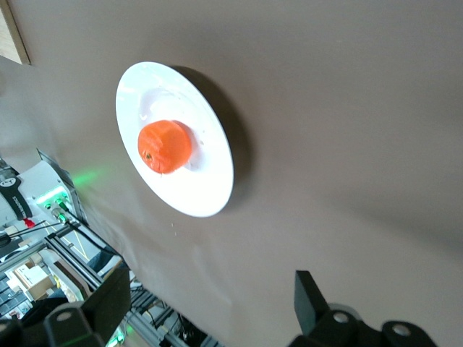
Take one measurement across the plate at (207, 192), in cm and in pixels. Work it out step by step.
Physical span: about 21.3 cm
Edge pixels: (133, 65), (215, 213)
Apparent span = sqrt((215 - 133)^2 + (213 - 65)^2) = 169 px
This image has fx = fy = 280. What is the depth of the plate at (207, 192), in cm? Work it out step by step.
Distance = focal length * physical span / apparent span = 280 * 21.3 / 169 = 35.3 cm
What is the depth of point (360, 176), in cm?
26.7
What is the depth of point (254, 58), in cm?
27.8
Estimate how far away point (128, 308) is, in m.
0.145
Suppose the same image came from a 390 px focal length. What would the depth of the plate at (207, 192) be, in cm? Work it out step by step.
Distance = focal length * physical span / apparent span = 390 * 21.3 / 169 = 49.2 cm
